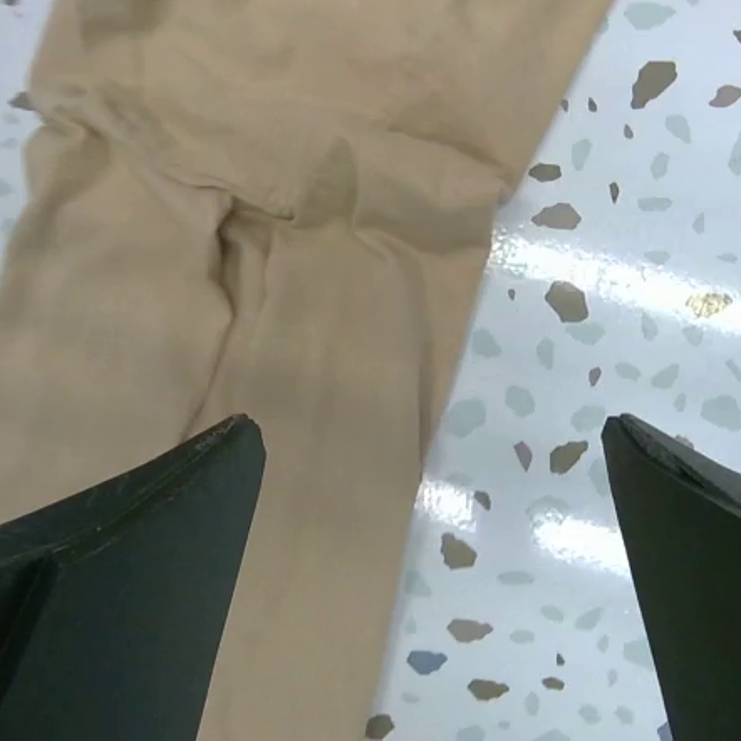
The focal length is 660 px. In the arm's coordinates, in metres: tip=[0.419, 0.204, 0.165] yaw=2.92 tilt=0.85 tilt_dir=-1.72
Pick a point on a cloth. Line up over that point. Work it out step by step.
Cloth: pixel (294, 121)
Spot straight below the gripper: (458, 378)
Offset right in the image ≈ -0.073 m
Offset up in the image ≈ 0.115 m
Image right, in the arm's axes = (cos(yaw), sin(yaw)) = (cos(2.92), sin(2.92)) = (-0.976, 0.220)
Image up, in the arm's axes = (-sin(yaw), cos(yaw)) = (-0.220, -0.976)
Move = offset right · image right + offset up · image up = -0.073 · (-0.976, 0.220) + 0.115 · (-0.220, -0.976) = (0.046, -0.128) m
New position = tip + move = (0.419, 0.204) + (0.046, -0.128) = (0.465, 0.076) m
Distance to move = √(0.046² + (-0.128)²) = 0.136 m
Lined up already (within 0.02 m)? 0.136 ≥ 0.02, so no
